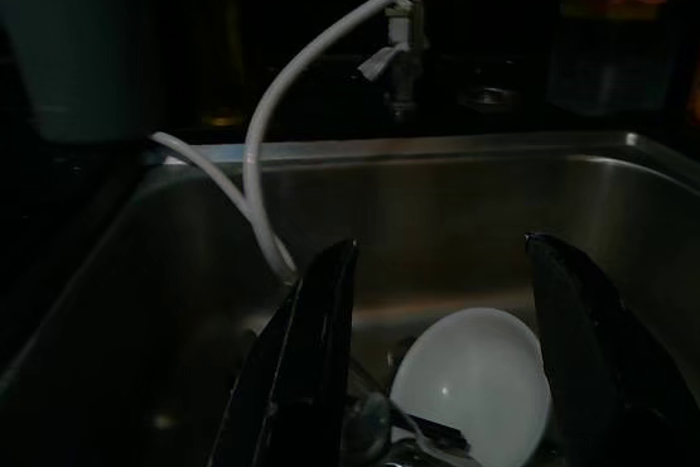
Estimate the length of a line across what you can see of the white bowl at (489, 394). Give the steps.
Real size ≈ 14.2 cm
Edges: (428, 329), (537, 444)
Size in pixels = √((537 − 428)² + (444 − 329)²) = 158 px
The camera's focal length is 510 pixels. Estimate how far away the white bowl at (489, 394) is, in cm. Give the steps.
Depth = focal length × real size ÷ size in pixels = 510 × 14.2 ÷ 158 = 45.8 cm
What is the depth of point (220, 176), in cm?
46.2
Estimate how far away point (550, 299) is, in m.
0.10
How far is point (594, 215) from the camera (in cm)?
54.1
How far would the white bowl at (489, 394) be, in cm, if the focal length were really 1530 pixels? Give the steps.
Depth = focal length × real size ÷ size in pixels = 1530 × 14.2 ÷ 158 = 137.5 cm
